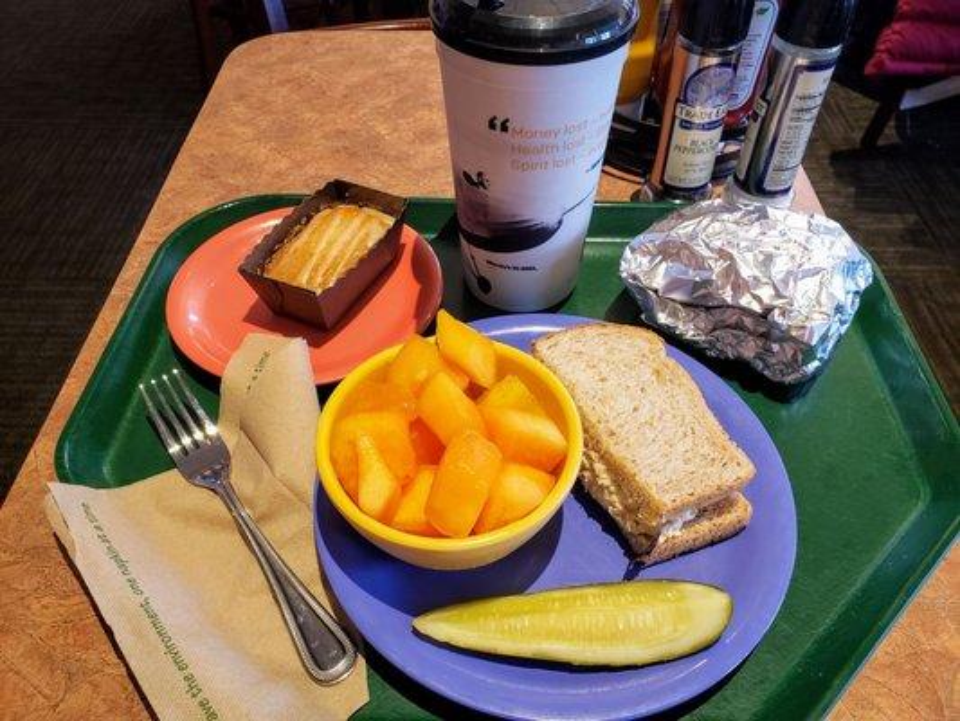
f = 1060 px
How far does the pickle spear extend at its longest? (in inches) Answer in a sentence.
That's around 5.3in.
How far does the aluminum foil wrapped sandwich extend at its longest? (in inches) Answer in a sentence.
That's around 5.2in.
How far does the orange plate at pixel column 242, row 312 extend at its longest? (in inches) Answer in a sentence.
That's around 6.1in.
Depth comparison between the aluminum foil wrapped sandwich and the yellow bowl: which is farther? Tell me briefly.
Farther: the aluminum foil wrapped sandwich
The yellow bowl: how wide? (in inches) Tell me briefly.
Roughly 4.4in.
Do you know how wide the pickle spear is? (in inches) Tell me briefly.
1.3in, roughly.
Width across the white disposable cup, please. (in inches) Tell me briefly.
3.0in
